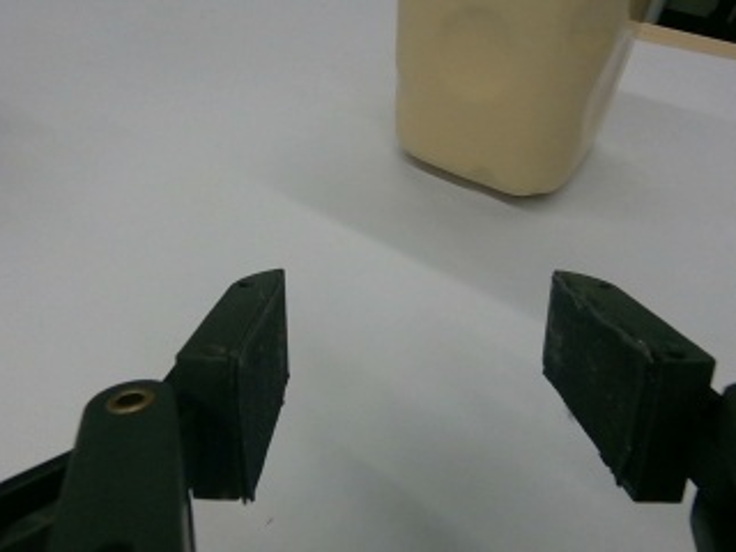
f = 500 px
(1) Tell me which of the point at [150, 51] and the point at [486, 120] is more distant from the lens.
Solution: the point at [150, 51]
